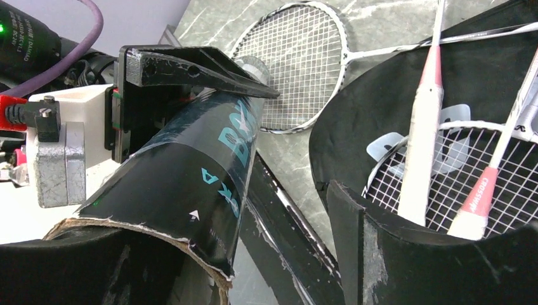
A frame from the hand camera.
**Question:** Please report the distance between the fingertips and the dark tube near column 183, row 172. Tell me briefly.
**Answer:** Straight-line range from the fingertips to the dark tube near column 183, row 172: 0.052 metres.

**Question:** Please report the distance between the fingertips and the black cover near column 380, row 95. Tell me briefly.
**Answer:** Straight-line range from the fingertips to the black cover near column 380, row 95: 0.244 metres.

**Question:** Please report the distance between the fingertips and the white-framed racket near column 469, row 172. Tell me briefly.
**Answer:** Straight-line range from the fingertips to the white-framed racket near column 469, row 172: 0.243 metres.

